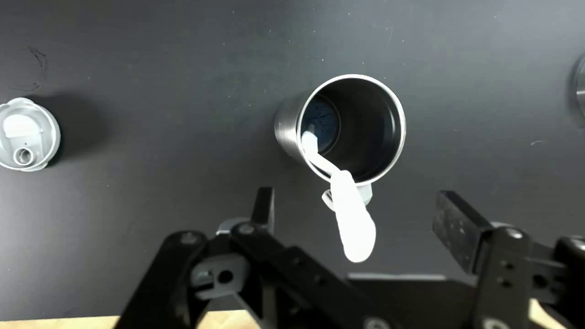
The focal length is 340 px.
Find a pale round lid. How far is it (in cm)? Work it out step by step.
Pixel: (27, 135)
Edge pixels: (30, 99), (30, 172)
Size in the image = 172 − 99 = 73 px
Actual size ≈ 9.3 cm
Depth = focal length × actual size / size in the image = 340 × 9.3 / 73 = 43.3 cm
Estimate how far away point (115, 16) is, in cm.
43.6
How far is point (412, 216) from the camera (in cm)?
51.7
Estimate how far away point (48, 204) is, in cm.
45.9
